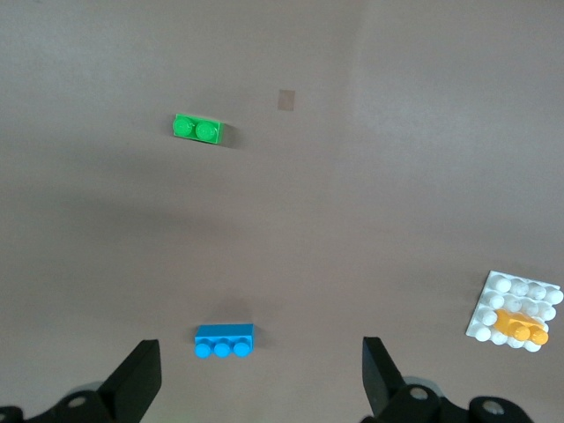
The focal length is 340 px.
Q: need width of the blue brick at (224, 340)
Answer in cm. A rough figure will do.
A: 6 cm
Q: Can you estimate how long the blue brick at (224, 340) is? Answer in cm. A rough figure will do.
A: 10 cm
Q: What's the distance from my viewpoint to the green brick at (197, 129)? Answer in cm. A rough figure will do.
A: 48 cm
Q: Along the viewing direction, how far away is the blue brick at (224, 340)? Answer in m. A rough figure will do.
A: 0.58 m
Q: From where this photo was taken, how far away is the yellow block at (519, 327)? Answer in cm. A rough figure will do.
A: 56 cm
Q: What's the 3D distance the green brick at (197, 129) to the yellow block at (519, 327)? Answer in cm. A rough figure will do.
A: 61 cm
